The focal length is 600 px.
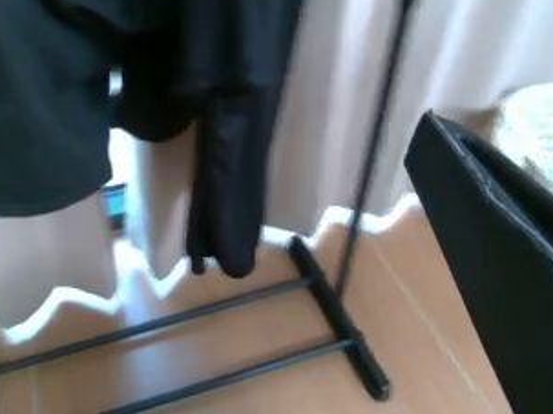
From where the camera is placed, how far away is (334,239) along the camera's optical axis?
146.5 centimetres

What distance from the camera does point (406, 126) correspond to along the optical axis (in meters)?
1.271

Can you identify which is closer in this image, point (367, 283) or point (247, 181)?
point (247, 181)

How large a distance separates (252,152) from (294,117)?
539 mm

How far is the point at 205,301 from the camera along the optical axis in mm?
1310

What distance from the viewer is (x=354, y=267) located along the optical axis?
4.655 ft

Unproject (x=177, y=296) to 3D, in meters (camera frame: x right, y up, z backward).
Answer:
(-0.218, -0.197, -1.308)

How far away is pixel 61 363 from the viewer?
1.172 metres

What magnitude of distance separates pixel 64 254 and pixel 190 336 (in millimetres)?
313

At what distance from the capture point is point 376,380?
120.5 centimetres

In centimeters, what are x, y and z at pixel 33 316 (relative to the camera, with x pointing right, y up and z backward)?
(-52.5, -24.2, -123.5)

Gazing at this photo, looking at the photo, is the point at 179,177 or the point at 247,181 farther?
the point at 179,177

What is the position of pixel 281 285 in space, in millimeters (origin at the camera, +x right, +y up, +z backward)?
(6, -170, -1347)

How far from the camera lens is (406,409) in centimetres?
120.7

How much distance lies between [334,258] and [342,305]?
0.509 feet

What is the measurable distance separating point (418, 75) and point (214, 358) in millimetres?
677

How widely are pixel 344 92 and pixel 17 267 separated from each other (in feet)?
2.377

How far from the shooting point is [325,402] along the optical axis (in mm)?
1195

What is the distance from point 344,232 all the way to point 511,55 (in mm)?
524

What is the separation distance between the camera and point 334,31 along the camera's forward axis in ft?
3.225

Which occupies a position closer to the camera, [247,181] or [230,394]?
[247,181]
